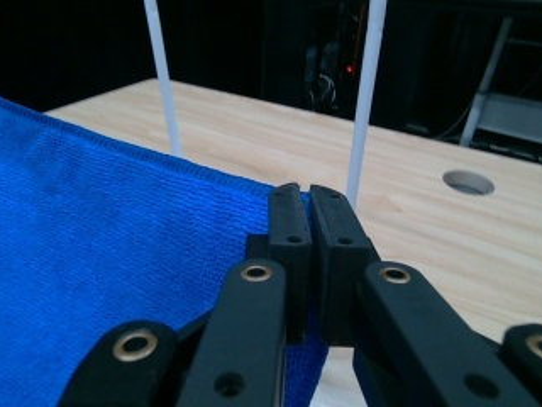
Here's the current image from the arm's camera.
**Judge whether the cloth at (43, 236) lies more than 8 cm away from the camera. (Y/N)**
Y.

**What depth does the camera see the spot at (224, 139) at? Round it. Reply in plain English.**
It's roughly 46 cm from the lens.

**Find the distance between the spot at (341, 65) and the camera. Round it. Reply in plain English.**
194 cm, roughly.

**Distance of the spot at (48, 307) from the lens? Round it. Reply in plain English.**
Roughly 17 cm.

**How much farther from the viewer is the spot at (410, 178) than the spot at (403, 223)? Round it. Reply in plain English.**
Roughly 6 cm.

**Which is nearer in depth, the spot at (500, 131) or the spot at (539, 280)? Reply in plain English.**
Should be the spot at (539, 280).

